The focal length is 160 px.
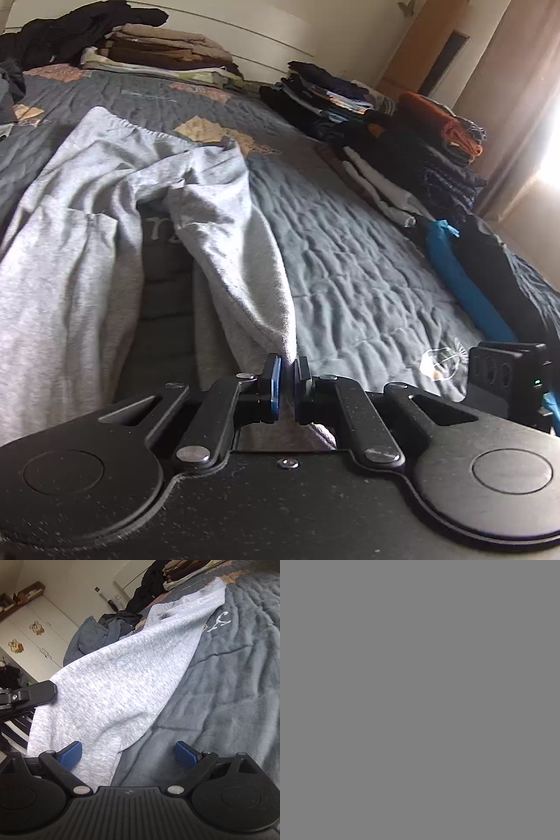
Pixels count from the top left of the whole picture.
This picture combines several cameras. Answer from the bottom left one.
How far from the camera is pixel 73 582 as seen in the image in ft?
5.547

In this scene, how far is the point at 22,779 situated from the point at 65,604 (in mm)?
2813

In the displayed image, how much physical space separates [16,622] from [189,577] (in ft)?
7.554

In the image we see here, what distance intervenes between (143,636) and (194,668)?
0.310 ft

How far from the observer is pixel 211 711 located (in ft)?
0.510

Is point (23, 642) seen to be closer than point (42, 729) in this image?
No

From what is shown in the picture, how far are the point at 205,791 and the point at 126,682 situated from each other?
14.0 centimetres

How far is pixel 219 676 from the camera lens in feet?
0.590

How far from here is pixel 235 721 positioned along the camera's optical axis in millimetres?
126

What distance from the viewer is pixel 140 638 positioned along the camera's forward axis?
171mm

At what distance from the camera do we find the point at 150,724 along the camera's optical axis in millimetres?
192

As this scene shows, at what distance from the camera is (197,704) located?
0.176 meters

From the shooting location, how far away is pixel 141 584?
1.144m

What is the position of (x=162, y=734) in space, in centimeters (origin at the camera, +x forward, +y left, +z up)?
(17.8, -2.6, -3.9)

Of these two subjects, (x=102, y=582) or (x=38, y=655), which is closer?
(x=102, y=582)

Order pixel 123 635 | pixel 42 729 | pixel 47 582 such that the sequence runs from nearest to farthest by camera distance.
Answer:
pixel 42 729
pixel 123 635
pixel 47 582

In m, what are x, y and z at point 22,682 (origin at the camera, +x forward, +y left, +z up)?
(1.798, 1.638, 0.269)
